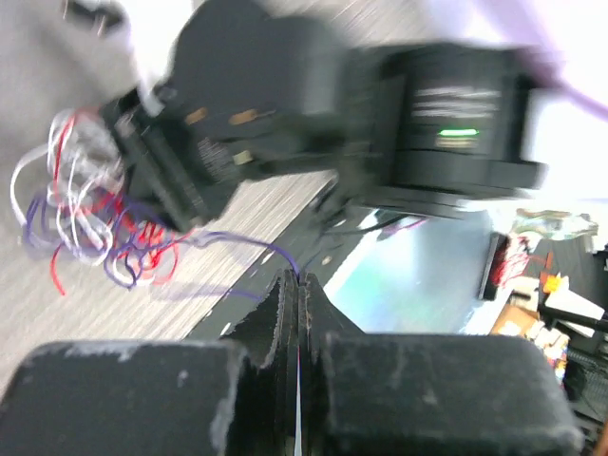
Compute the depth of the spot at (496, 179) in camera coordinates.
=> About 6.7 inches from the camera.
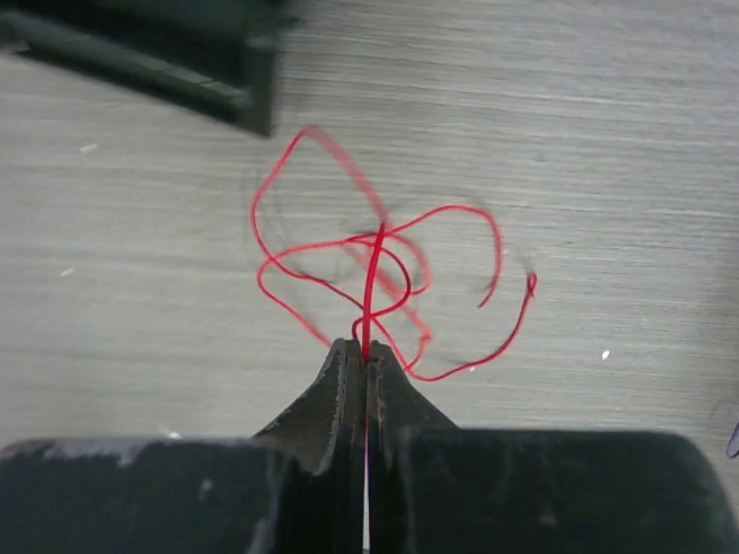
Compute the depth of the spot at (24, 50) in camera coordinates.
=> About 8.0 inches from the camera.
